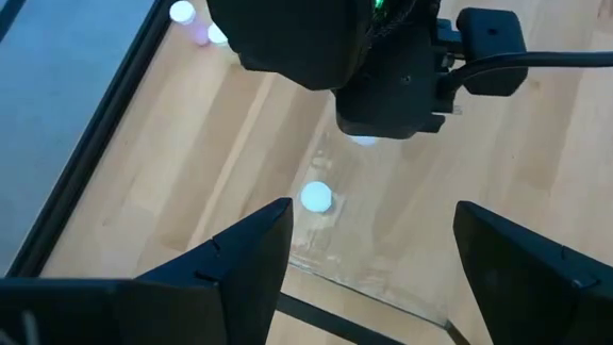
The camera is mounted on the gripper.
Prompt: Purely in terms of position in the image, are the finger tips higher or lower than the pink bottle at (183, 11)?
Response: lower

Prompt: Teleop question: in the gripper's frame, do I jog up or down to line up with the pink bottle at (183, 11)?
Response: up

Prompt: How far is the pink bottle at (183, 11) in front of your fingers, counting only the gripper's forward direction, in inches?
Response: about 12.8 in

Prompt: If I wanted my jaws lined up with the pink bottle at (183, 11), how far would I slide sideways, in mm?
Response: left 194 mm

